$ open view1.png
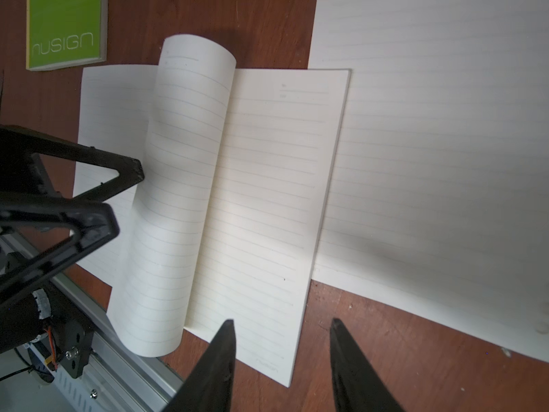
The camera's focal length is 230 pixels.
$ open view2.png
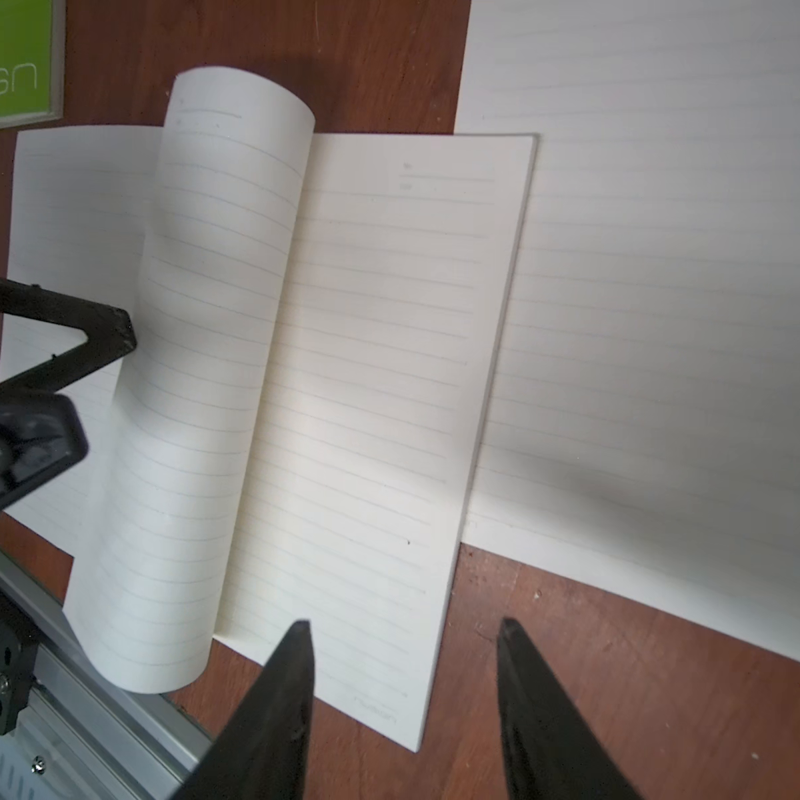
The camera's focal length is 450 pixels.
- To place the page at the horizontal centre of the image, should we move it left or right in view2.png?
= right
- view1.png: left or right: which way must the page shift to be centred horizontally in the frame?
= right
